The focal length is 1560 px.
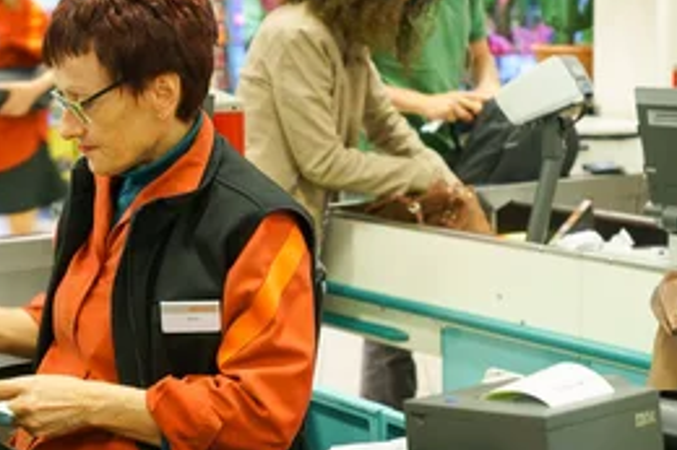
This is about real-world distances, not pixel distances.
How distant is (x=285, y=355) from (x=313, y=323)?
0.27 feet

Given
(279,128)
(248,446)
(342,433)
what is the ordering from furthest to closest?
(279,128) → (342,433) → (248,446)

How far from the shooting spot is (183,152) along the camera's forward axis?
2380mm

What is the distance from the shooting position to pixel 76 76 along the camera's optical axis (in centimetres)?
240

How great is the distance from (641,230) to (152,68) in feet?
7.35

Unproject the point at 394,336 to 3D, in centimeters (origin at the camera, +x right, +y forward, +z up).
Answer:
(15, 421, -30)

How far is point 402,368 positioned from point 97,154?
2425mm

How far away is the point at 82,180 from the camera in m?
2.56

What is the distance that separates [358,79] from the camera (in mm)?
4028

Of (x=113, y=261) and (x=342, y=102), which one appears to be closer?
(x=113, y=261)

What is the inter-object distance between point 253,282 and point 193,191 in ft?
0.57

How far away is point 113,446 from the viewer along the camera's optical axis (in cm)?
232

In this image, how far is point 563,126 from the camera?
4.04 meters

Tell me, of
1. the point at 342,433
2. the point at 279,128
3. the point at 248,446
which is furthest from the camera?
the point at 279,128

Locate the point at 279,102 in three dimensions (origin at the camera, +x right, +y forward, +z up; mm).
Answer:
(-146, 3891, 305)

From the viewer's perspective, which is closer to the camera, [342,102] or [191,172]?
[191,172]

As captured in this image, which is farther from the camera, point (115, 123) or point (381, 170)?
point (381, 170)

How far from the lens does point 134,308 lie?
236 centimetres

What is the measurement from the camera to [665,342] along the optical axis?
8.45 feet

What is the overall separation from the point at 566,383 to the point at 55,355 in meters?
1.08

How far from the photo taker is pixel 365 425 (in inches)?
119

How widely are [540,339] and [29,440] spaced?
5.48 feet

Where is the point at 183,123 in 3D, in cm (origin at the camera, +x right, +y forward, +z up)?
(-24, 243, 16)
